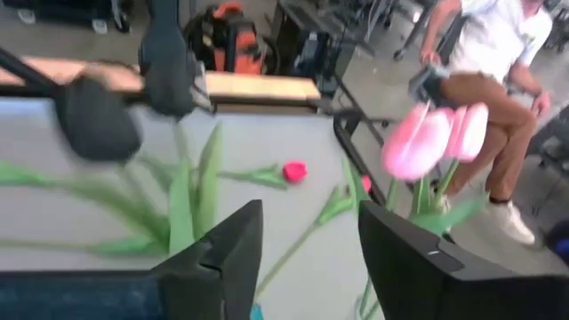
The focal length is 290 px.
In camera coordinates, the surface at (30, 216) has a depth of 0.373 metres.
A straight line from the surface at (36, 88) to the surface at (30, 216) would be 0.211 metres long.
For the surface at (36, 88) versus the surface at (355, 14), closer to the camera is the surface at (36, 88).
